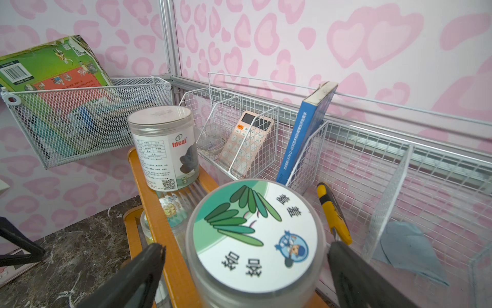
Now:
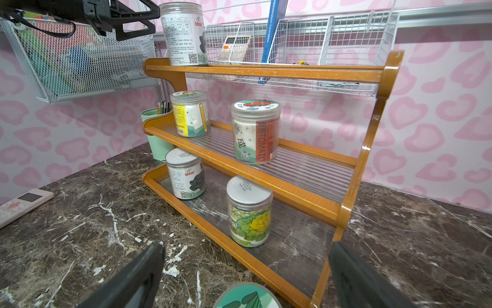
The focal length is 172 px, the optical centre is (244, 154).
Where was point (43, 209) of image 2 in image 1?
[22, 280]
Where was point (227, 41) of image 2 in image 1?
[243, 119]
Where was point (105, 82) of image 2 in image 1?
[113, 137]
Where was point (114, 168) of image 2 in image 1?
[111, 226]
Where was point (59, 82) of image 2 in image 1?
[62, 145]
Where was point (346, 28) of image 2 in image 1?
[438, 164]
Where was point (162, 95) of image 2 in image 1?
hidden
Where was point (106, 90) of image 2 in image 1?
[112, 147]
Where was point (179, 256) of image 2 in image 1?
out of view
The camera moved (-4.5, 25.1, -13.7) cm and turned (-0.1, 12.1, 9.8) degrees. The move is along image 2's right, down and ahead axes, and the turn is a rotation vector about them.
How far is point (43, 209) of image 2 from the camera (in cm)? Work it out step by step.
Same point in image 1: (22, 280)
Lens distortion: small, but non-square pixels can throw off triangulation
Depth ≈ 44.0 cm
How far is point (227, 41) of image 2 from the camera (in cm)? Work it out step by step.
Same point in image 1: (243, 119)
Lens distortion: small, but non-square pixels can throw off triangulation
Depth ≈ 52.5 cm
